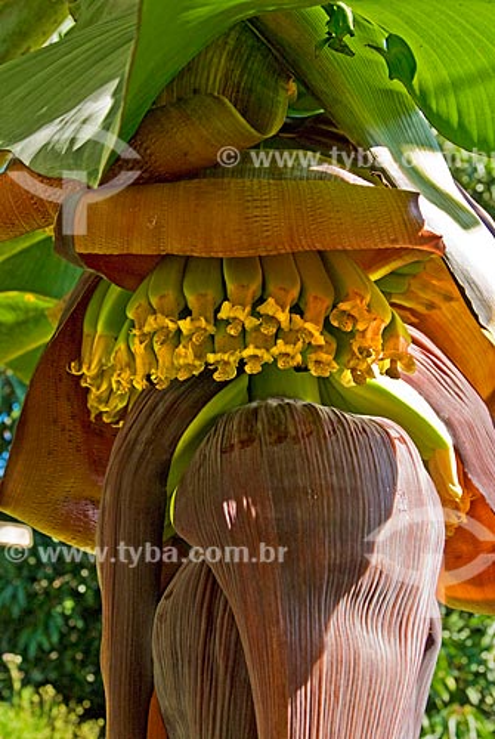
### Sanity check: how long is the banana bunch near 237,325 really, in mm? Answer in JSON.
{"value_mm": 181}

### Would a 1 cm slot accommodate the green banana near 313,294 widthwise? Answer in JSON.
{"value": false}

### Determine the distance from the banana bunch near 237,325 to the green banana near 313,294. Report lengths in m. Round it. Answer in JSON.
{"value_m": 0.05}

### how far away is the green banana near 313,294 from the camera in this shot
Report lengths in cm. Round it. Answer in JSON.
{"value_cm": 101}

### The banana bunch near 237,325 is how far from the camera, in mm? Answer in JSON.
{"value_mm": 1011}

